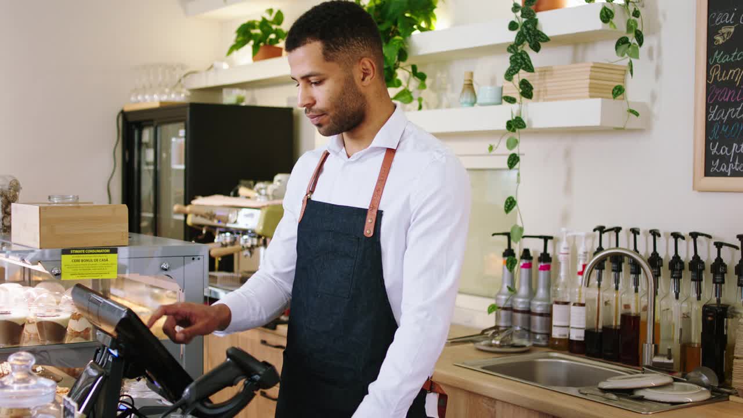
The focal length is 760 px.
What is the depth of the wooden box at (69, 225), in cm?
195.8
